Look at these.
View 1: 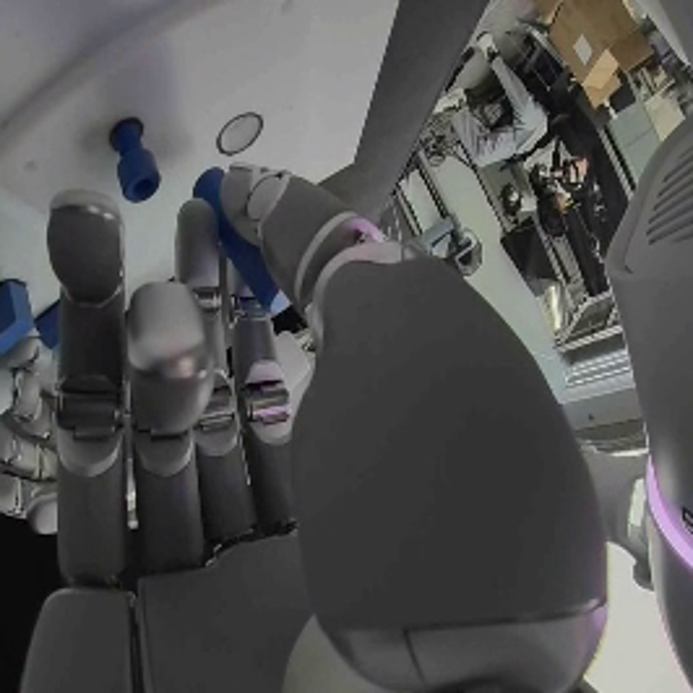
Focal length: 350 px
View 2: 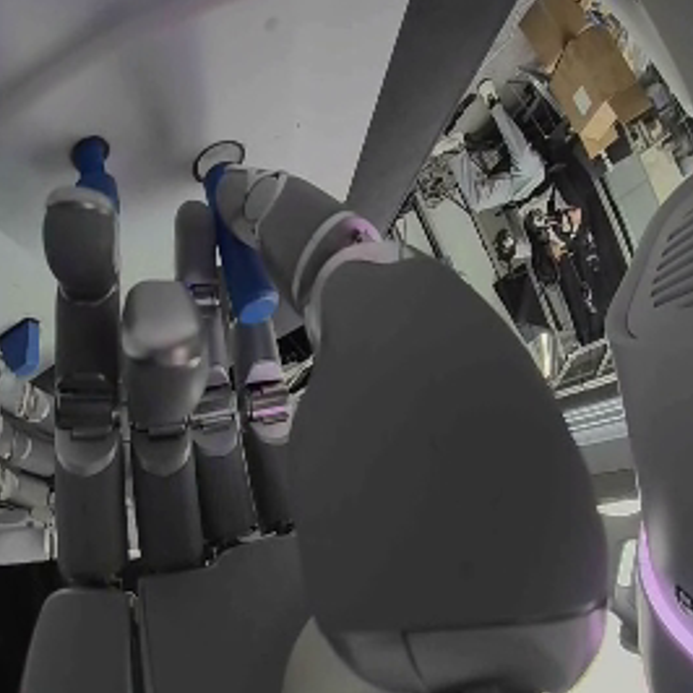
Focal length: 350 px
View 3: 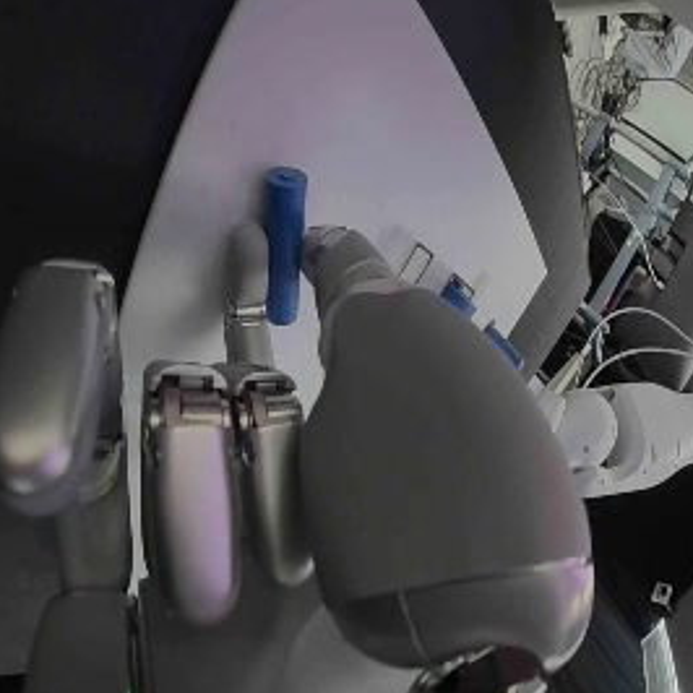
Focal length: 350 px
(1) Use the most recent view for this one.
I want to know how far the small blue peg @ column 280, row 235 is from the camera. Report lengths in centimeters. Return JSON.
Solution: {"value_cm": 11.6}
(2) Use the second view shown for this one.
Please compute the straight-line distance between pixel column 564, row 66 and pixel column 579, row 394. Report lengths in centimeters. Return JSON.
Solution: {"value_cm": 240.8}
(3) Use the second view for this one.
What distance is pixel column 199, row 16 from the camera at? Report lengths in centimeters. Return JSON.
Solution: {"value_cm": 6.8}
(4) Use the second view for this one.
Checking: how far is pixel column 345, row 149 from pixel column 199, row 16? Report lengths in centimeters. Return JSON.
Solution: {"value_cm": 12.1}
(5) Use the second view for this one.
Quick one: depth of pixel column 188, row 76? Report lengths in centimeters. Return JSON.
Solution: {"value_cm": 8.2}
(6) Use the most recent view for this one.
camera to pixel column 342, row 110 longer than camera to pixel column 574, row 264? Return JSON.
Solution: {"value": false}
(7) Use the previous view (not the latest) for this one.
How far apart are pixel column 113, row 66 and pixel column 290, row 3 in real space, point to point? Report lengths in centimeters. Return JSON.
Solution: {"value_cm": 5.1}
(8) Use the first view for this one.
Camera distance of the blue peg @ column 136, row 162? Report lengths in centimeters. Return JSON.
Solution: {"value_cm": 8.8}
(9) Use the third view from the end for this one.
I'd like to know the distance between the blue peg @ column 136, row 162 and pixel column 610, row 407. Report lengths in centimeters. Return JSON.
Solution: {"value_cm": 400.4}
